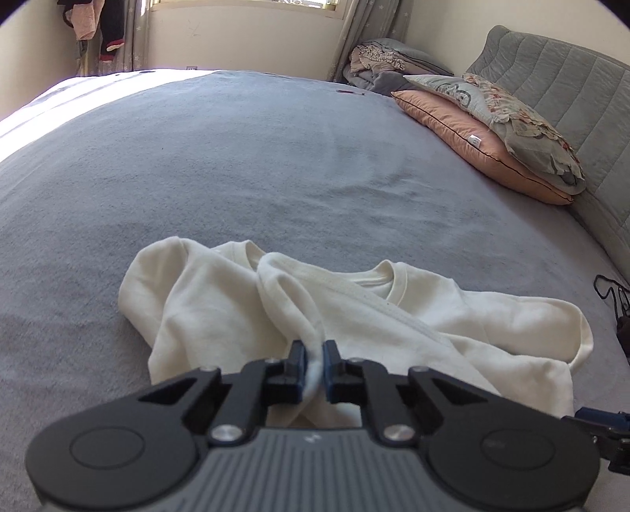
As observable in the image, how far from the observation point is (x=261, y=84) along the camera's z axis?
2.774ft

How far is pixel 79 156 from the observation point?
344 mm

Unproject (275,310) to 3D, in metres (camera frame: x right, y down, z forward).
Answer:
(-0.021, 0.018, 0.159)

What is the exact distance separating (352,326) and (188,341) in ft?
0.319

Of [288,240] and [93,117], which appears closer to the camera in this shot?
[288,240]

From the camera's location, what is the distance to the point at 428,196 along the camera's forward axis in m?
0.440

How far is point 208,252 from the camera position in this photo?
185 mm

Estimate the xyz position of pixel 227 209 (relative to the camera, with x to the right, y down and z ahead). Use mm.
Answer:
(-94, -74, 306)

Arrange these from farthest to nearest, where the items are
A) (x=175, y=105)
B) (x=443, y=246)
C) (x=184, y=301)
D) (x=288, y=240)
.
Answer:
(x=175, y=105), (x=443, y=246), (x=288, y=240), (x=184, y=301)

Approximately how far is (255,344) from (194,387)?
8.5 centimetres

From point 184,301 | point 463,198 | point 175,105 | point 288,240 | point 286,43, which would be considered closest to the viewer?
point 184,301

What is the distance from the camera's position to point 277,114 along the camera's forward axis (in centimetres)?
59.7

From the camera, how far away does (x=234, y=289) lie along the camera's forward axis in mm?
176

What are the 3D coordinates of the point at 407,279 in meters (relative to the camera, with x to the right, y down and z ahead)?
(0.087, 0.001, 0.265)

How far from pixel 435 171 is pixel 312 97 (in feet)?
1.645

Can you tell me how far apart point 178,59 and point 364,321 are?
7.987 ft

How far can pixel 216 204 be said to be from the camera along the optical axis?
31.0 cm

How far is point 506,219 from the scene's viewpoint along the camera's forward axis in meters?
0.468

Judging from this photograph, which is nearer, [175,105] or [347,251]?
[347,251]

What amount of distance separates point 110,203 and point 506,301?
44.2 cm

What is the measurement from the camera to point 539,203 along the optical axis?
2.052ft

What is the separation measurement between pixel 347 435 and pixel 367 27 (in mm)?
2449

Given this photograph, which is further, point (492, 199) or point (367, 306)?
point (492, 199)
